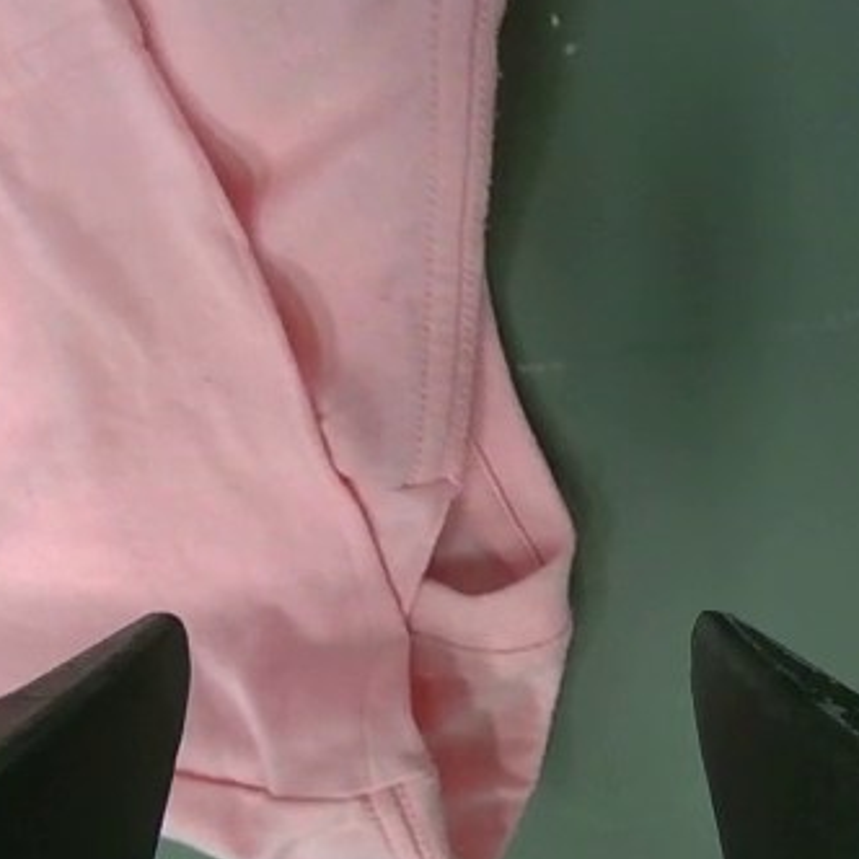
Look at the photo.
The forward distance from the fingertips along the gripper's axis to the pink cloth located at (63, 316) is 3.2 inches.
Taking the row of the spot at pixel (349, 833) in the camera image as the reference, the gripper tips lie above it.
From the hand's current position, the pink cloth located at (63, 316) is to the left.
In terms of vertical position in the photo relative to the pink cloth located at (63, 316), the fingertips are further down.
